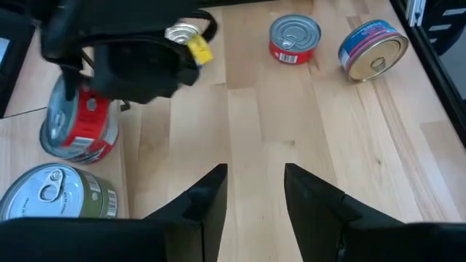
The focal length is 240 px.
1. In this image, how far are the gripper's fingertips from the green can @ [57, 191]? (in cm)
22.2 centimeters
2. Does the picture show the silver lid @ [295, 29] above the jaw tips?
yes
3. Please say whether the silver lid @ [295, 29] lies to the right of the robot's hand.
yes
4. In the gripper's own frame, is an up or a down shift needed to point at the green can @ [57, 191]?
down
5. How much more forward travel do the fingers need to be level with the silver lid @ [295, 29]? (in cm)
33.4 centimeters
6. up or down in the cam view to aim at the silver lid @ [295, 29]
up
